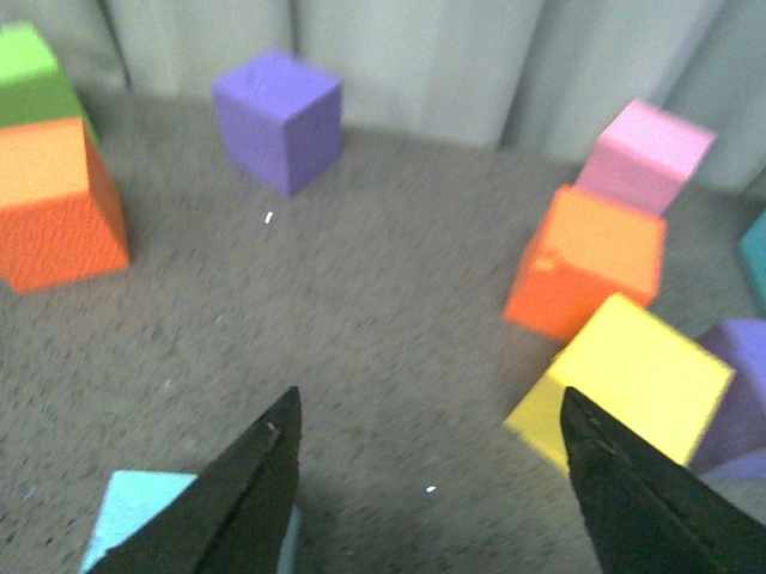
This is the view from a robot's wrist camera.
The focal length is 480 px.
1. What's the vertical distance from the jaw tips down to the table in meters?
around 0.150 meters
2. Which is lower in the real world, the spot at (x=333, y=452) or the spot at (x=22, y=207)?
the spot at (x=333, y=452)
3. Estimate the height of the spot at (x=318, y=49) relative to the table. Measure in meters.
around 0.063 meters
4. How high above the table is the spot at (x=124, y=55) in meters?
around 0.040 meters
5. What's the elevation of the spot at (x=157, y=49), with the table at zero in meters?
around 0.057 meters
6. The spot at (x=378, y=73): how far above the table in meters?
around 0.056 meters
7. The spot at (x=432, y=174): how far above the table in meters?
around 0.000 meters
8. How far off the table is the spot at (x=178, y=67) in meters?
around 0.048 meters
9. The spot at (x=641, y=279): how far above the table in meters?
around 0.066 meters
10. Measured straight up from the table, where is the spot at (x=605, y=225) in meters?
around 0.066 meters
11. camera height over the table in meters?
around 0.243 meters
